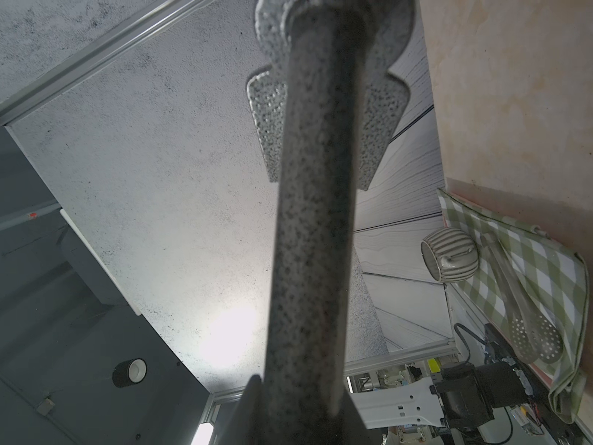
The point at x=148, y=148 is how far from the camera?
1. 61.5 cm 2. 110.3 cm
1
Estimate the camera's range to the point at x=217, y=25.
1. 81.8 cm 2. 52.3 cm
2
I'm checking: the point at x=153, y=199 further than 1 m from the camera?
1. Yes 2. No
2
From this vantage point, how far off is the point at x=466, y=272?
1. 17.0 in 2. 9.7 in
1
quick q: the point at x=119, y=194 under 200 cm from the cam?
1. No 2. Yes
2
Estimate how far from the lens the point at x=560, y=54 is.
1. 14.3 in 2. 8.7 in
2
